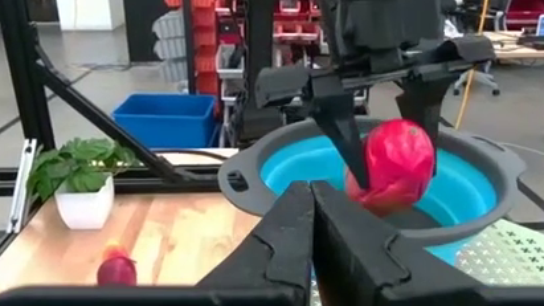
Which is at a greater distance from the camera, pixel (249, 129) or pixel (495, 125)?
pixel (495, 125)

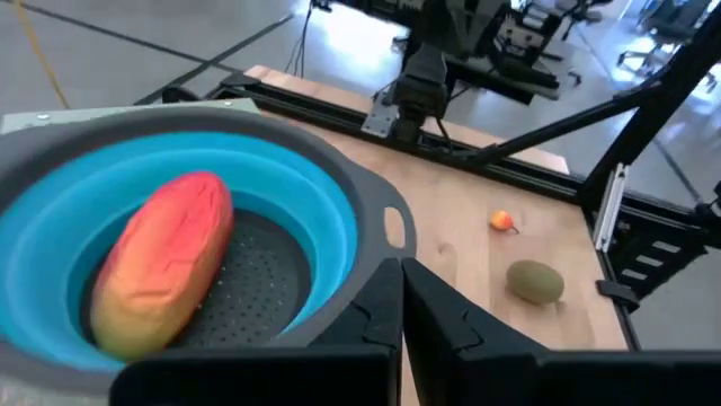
Which is at a greater distance from the camera, pixel (147, 332) or pixel (499, 297)?
pixel (499, 297)

